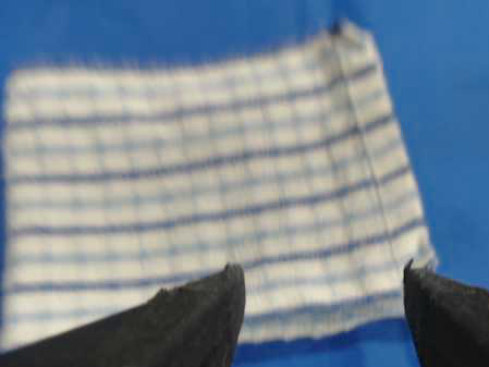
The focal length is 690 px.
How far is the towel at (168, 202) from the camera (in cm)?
32.0
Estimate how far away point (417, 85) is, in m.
0.364
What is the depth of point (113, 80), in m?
0.349
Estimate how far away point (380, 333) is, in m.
0.315
